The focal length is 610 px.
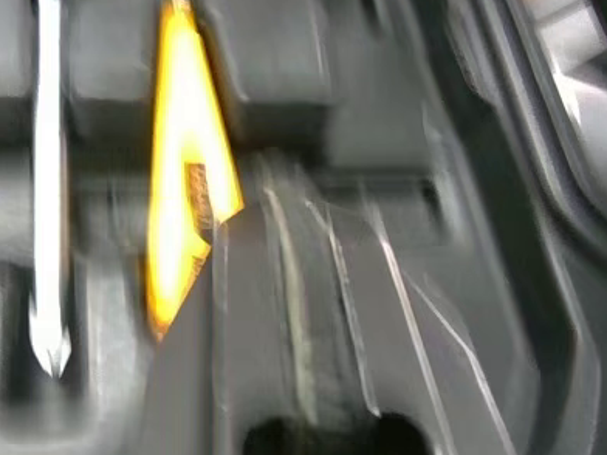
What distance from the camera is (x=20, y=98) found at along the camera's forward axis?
10.1cm

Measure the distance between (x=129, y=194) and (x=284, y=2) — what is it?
0.052 m

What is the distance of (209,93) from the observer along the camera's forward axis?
0.110 meters

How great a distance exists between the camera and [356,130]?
0.402ft

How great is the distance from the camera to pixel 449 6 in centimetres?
14.8

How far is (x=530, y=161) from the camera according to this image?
0.129 metres

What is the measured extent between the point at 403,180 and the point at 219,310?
6.8 centimetres

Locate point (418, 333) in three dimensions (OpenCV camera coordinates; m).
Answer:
(0.012, 0.011, 0.063)

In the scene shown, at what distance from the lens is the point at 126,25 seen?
11.2 cm

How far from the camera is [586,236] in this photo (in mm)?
124

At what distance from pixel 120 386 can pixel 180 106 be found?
0.161ft

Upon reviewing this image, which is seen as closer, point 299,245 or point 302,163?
point 299,245

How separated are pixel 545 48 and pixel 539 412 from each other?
0.262ft

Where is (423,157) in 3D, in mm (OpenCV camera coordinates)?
(24, -15, 126)

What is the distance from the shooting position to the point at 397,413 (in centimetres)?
5.7

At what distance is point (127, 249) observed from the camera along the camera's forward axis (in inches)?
3.77

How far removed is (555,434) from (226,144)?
77 millimetres

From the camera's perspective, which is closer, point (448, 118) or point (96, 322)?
point (96, 322)

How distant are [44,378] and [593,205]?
4.18 inches

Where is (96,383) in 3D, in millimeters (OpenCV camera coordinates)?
(-30, 22, 85)
